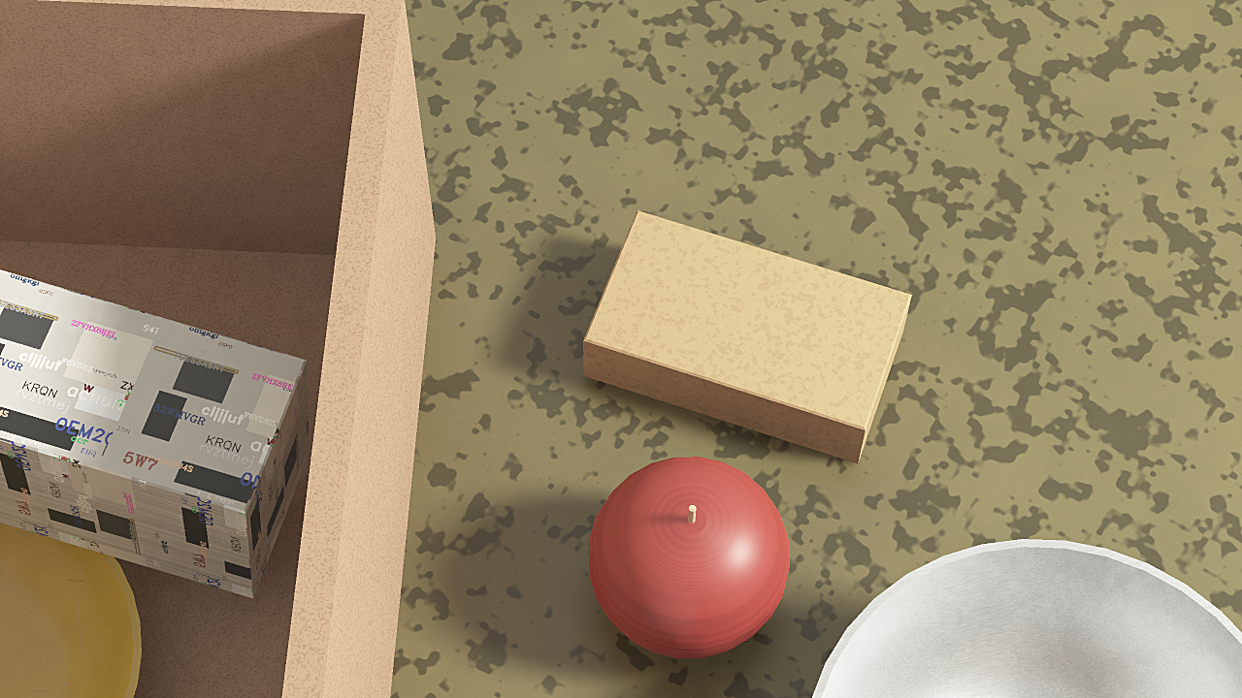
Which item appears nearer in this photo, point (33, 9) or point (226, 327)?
point (33, 9)

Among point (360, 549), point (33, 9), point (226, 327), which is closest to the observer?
point (360, 549)

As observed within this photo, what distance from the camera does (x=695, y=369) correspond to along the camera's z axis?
0.89 m

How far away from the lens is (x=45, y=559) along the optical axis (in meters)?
0.87

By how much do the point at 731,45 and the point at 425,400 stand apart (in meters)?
0.21

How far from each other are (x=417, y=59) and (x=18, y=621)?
0.960ft

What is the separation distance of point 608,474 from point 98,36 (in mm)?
254

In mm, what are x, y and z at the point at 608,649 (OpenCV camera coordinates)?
(-5, 112, 870)

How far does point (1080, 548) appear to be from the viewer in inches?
32.25

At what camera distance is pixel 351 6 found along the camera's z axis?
799 mm

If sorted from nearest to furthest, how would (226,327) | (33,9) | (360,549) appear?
(360,549)
(33,9)
(226,327)

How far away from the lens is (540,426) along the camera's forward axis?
0.91 m

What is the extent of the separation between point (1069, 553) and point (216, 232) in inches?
14.15

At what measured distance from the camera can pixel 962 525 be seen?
894 millimetres

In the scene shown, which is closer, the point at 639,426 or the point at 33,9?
the point at 33,9

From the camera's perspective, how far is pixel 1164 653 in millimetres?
833

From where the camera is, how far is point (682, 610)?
2.684 ft

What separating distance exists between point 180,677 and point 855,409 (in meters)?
0.27

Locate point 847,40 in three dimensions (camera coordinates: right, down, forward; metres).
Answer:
(0.097, -0.132, 1.000)

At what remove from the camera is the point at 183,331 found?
81.6cm

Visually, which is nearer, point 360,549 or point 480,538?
point 360,549

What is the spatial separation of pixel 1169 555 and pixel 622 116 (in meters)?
0.29

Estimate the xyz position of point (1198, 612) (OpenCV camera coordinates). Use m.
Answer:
(0.201, 0.092, 0.812)
